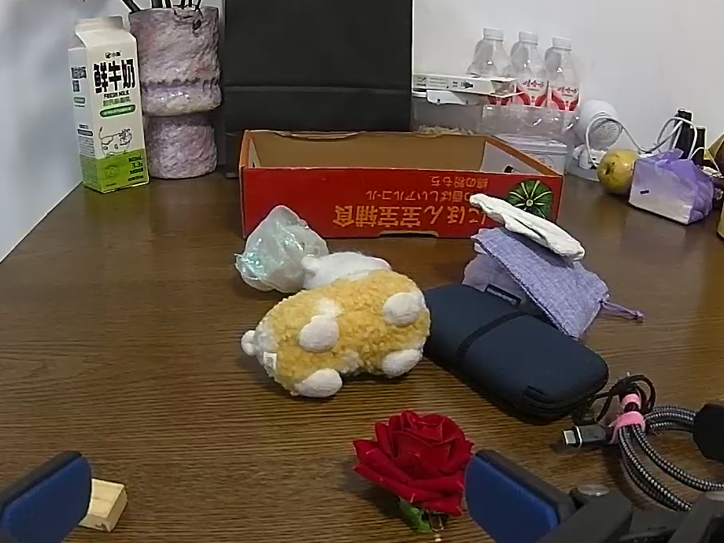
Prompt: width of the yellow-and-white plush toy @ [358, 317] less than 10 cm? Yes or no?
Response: yes

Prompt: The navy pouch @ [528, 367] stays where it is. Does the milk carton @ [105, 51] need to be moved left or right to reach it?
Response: right

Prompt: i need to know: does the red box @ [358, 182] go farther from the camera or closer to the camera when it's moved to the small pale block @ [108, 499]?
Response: closer

